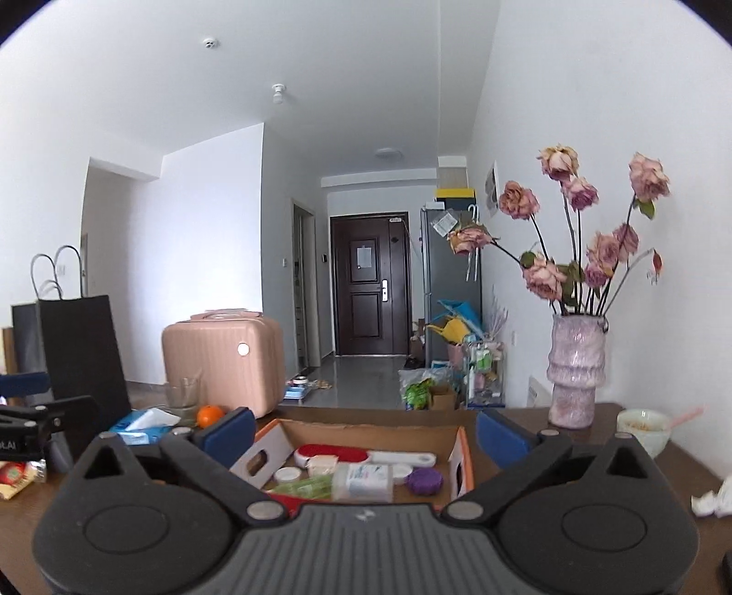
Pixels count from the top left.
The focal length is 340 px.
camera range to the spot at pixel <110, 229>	3.2 m
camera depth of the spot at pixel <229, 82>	1.9 m
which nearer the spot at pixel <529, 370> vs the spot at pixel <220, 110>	the spot at pixel <529, 370>
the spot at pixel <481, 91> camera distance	2.0 m
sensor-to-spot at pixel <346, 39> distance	1.6 m
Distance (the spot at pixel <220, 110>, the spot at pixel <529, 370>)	3.1 m
